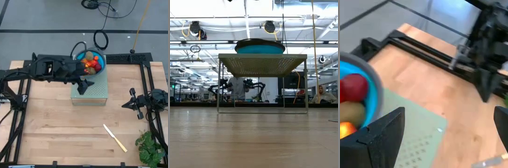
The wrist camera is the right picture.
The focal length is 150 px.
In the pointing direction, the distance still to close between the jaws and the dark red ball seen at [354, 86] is 13 cm.
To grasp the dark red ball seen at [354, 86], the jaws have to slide left.
